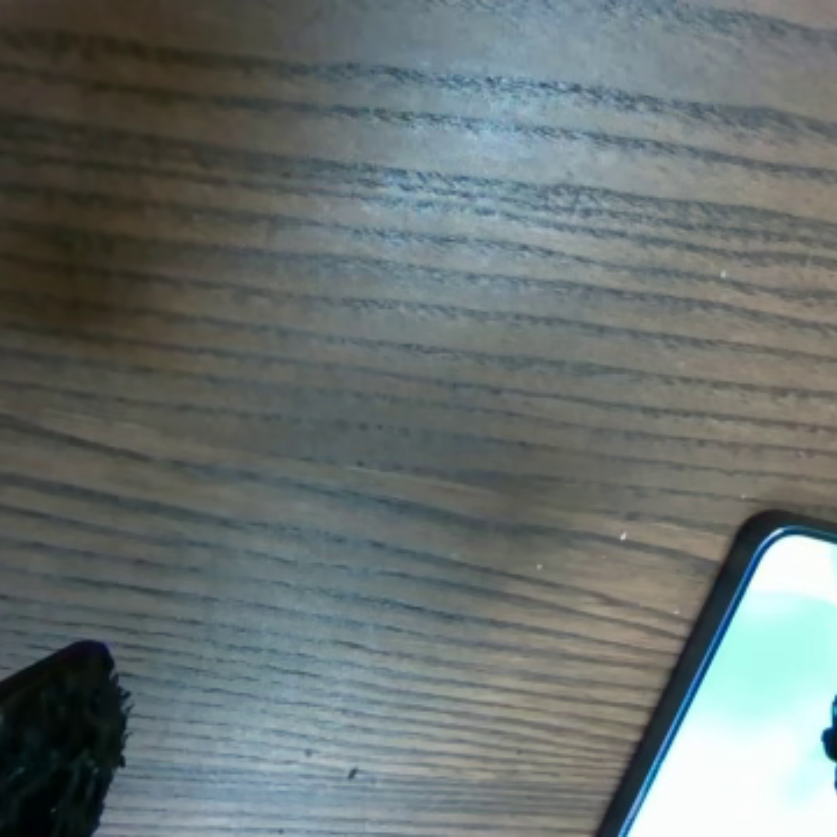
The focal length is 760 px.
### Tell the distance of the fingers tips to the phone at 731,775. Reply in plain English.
approx 0.124 m

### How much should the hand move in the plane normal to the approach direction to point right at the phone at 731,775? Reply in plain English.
It's 0.061 m to the right and 0.090 m down.

